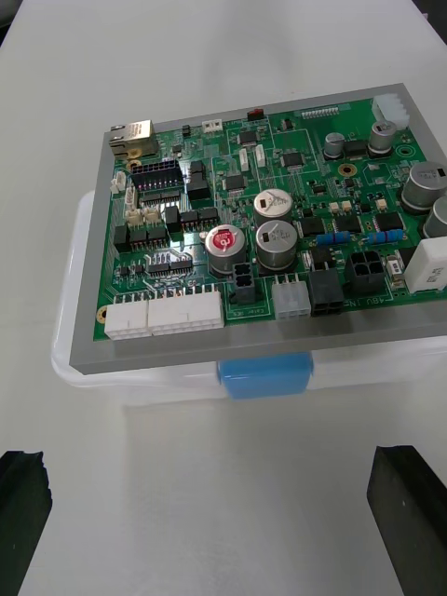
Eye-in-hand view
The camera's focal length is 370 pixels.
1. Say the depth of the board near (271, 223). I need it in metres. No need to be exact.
0.16
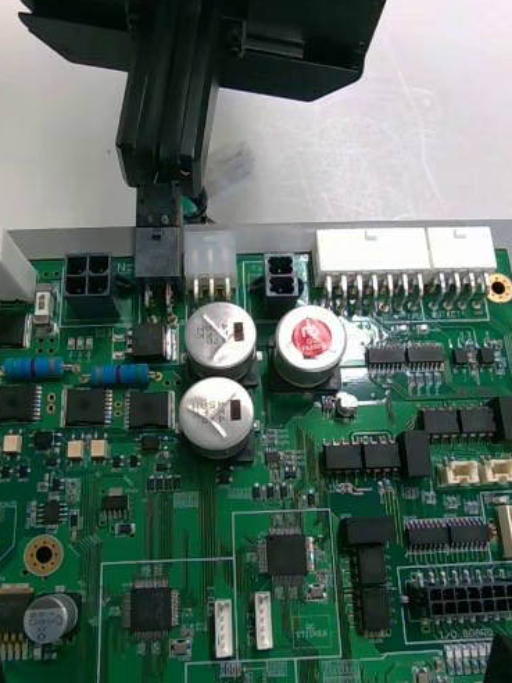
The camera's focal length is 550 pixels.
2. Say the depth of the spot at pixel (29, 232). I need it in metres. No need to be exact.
0.16
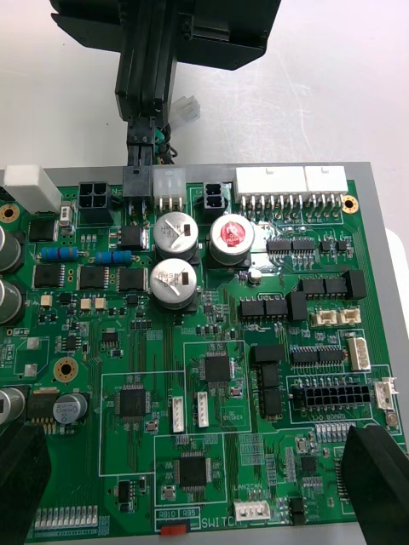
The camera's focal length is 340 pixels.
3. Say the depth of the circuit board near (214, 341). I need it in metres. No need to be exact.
0.14
